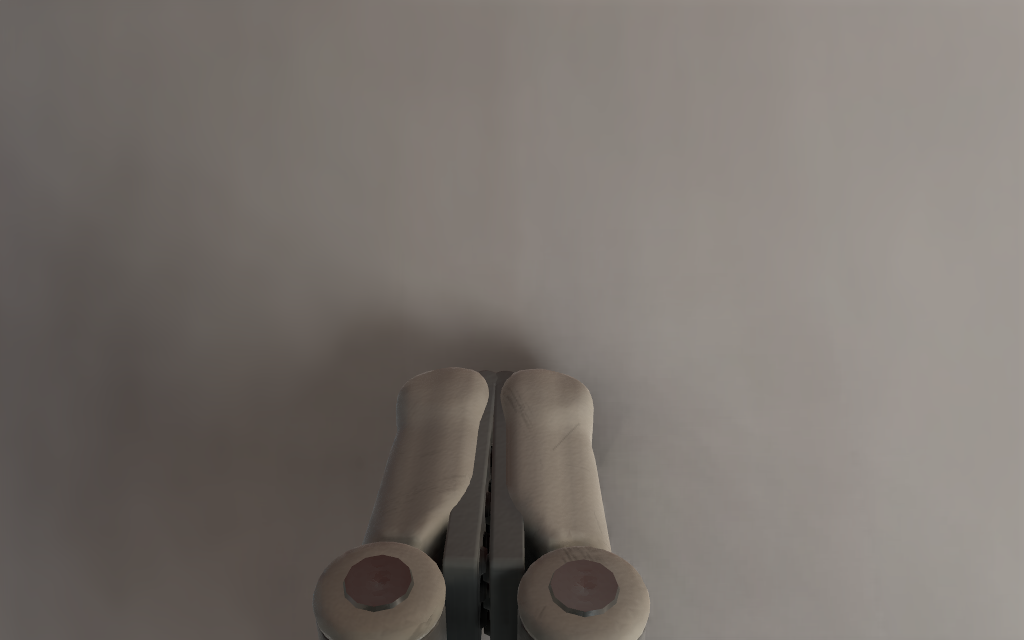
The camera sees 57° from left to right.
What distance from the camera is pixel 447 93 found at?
0.15m

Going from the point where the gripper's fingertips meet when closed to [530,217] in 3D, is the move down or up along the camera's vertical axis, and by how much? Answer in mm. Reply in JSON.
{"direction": "up", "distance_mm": 34}

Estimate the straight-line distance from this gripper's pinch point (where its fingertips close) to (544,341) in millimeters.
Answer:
24

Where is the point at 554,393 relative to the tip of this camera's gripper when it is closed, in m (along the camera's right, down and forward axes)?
(0.008, -0.009, -0.001)

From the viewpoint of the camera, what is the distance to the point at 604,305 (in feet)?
0.44

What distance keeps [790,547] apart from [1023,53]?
0.07 meters

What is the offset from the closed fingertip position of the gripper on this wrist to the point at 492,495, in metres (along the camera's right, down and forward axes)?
(0.000, 0.001, -0.015)

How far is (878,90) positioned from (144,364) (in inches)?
4.88

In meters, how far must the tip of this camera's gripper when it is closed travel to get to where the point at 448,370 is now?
0.01

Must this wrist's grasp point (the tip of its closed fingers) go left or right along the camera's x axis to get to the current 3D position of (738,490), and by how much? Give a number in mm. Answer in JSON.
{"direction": "right", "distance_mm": 32}

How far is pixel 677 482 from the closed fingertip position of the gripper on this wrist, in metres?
0.03

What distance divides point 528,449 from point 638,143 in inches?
2.04

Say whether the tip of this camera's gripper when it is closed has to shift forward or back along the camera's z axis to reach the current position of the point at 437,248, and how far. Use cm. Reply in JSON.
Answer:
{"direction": "forward", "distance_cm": 2.6}

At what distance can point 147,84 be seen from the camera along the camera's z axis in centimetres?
17.3

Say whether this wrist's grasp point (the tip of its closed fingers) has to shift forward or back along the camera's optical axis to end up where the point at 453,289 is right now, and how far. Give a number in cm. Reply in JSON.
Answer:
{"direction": "forward", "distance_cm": 2.3}

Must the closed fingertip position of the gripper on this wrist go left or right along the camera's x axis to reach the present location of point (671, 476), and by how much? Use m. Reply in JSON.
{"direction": "right", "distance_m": 0.024}

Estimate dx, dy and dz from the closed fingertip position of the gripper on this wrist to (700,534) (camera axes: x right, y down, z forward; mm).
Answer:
(27, 10, 5)

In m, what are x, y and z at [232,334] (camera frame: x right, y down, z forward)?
(-0.046, 0.002, 0.156)

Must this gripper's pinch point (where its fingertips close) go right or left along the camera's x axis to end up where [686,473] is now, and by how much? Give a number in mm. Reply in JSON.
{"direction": "right", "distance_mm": 26}

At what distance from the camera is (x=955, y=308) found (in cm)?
11.9
